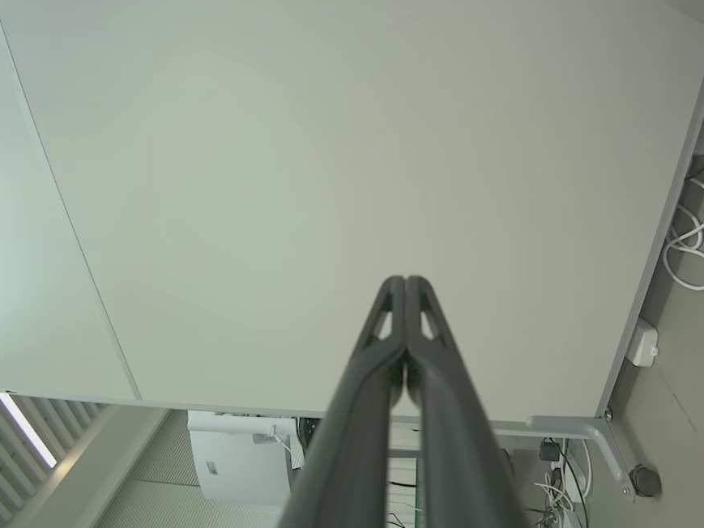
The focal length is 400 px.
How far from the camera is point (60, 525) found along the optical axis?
124.39 inches

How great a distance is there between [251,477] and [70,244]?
1023 millimetres

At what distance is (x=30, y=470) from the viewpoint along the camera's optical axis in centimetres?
337.9

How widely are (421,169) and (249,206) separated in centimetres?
33.2

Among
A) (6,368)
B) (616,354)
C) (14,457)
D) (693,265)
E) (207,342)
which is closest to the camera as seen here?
(693,265)

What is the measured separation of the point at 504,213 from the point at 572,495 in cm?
105.2

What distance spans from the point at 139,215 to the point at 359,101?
48.8 cm

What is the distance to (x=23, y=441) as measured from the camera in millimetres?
3361

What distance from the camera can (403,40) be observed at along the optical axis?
608mm

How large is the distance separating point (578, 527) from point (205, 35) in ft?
5.244

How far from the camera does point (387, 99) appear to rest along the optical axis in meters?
0.653

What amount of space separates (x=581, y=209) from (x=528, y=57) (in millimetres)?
282

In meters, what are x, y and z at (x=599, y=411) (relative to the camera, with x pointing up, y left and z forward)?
(-0.371, -0.613, 0.905)

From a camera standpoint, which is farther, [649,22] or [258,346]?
[258,346]

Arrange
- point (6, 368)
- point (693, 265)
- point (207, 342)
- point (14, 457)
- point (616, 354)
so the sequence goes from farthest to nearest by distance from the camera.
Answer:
point (14, 457)
point (6, 368)
point (207, 342)
point (616, 354)
point (693, 265)

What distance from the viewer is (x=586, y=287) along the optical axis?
75.1 cm

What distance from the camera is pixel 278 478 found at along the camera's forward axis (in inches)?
57.57

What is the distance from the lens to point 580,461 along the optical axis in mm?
1180

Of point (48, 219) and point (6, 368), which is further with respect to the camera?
point (6, 368)

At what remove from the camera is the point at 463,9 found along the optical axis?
0.573 m

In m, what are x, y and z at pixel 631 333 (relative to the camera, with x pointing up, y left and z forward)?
(-0.151, -0.604, 0.781)

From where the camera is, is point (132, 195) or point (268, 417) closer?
point (132, 195)

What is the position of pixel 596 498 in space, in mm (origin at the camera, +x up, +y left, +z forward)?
(-688, -707, 1045)
